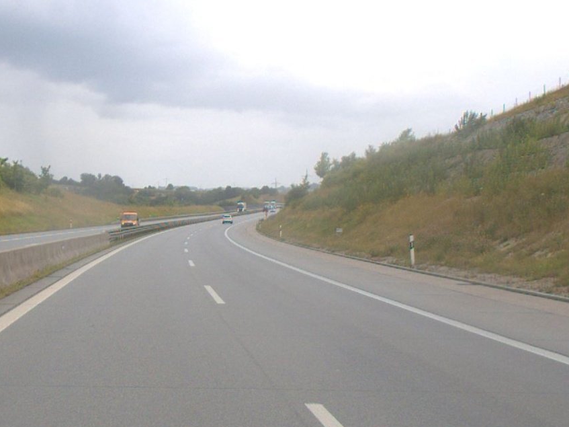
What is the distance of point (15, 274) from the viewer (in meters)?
25.8

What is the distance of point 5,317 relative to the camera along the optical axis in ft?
55.1

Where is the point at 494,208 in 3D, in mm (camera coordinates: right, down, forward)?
(8066, -180, 43067)

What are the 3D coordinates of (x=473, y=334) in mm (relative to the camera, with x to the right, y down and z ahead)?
(2712, 1667, 16075)

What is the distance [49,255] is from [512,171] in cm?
2382

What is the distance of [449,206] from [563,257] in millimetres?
23317

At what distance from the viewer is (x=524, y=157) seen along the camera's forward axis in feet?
185

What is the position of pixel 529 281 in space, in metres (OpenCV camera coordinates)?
(6.24, 1.65, 28.65)

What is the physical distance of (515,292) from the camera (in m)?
26.6

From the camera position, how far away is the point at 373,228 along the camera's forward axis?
62807 mm

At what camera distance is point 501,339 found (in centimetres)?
1551

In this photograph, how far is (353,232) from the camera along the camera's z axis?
222 ft

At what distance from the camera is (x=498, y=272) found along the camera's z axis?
32.4 meters

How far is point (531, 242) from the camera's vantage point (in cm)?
3579
